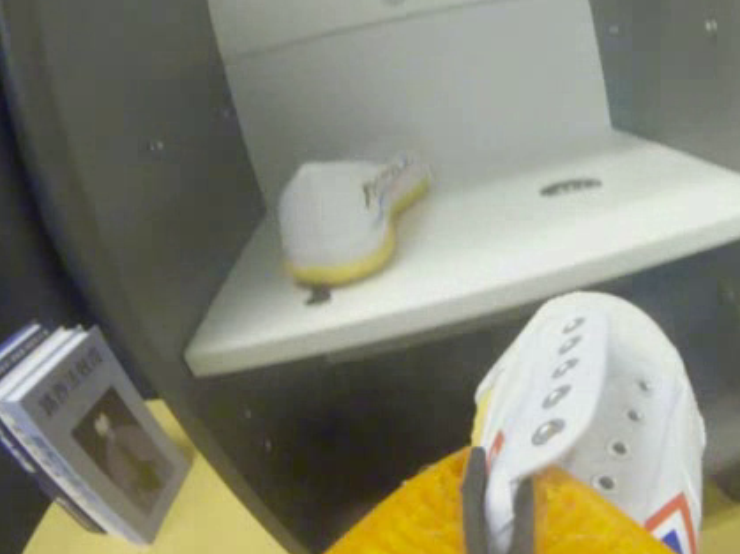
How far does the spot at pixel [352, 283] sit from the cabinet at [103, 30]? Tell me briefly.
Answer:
About 0.208 m.
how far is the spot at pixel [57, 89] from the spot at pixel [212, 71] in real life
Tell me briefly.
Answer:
Just about 0.248 m.
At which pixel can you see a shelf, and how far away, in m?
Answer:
[509, 249], 0.306 m
